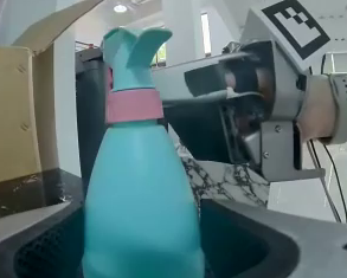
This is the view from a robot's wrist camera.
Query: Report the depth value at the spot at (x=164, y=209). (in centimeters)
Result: about 7.5 cm
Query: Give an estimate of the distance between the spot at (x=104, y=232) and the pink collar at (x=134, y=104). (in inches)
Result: about 2.3 in
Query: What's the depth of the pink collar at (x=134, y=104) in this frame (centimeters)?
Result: about 7.6 cm
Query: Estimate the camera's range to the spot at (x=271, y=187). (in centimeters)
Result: about 56.7 cm
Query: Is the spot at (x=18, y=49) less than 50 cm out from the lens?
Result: yep
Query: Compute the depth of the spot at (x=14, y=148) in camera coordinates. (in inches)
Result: about 11.1 in
